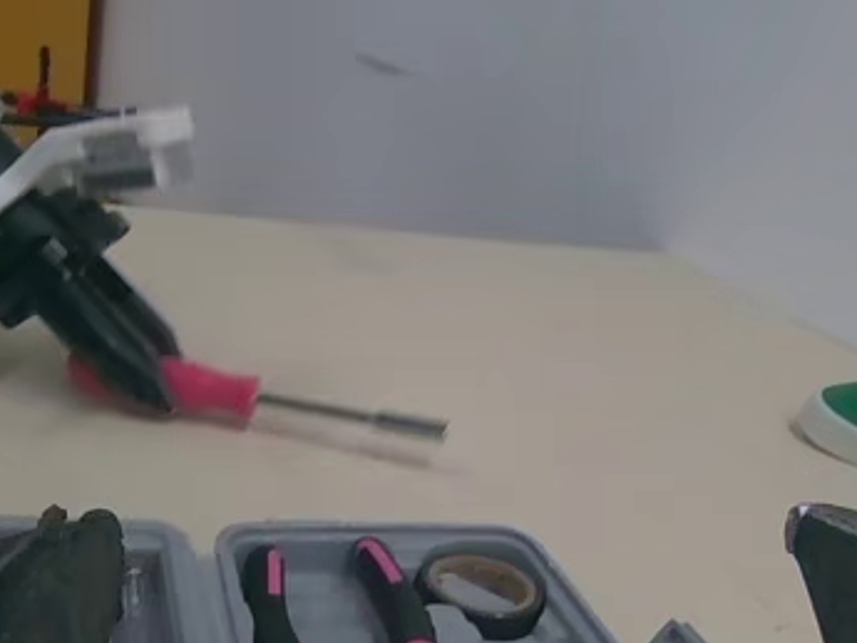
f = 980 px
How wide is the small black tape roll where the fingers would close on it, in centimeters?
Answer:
4.4 cm
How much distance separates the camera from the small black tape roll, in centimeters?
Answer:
33.5 cm
